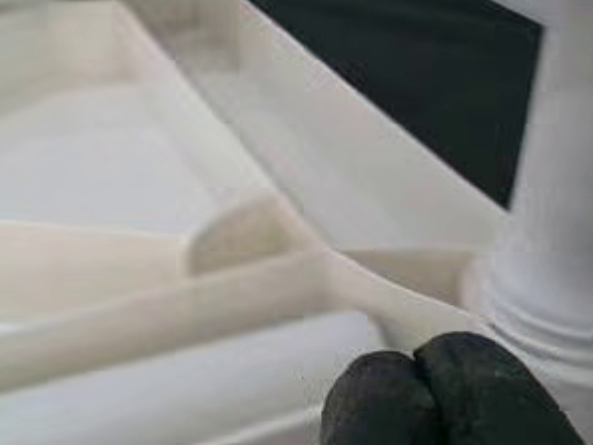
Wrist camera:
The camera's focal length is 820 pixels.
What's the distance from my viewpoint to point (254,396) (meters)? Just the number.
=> 0.189
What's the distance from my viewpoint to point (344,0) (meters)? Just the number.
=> 0.501
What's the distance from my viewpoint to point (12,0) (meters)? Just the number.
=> 0.365
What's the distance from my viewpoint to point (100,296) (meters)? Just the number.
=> 0.230
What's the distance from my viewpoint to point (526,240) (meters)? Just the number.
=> 0.177
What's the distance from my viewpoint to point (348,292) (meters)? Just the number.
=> 0.212
